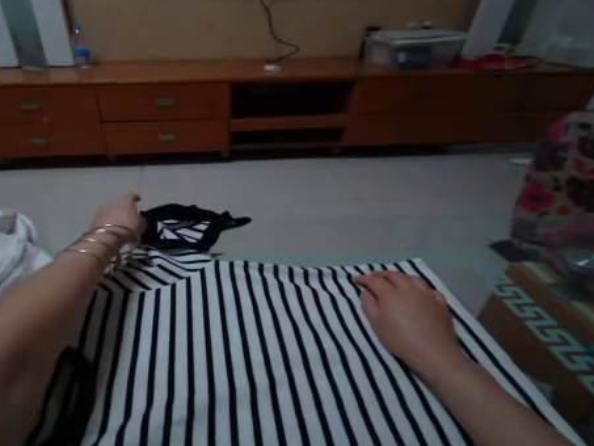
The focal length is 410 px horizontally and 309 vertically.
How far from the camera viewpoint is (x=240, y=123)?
5.375 ft

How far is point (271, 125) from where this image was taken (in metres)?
1.644

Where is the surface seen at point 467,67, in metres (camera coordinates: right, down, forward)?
(0.684, -0.866, 1.798)

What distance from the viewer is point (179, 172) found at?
6.007 feet

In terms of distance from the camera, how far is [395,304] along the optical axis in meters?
0.439

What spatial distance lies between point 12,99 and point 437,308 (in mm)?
1689

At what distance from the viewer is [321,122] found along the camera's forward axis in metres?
1.741

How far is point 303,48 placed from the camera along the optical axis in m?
1.849

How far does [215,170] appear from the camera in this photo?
74.79 inches

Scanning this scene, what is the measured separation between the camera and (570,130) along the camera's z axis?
39.73 inches

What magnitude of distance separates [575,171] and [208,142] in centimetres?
117.7

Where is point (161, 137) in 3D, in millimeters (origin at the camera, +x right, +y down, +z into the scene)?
(-544, -460, 1540)

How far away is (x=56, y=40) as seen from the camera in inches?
57.36

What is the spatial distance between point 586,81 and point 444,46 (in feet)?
2.051

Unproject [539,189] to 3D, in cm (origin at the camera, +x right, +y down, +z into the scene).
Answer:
(57.5, -12.0, 115.5)
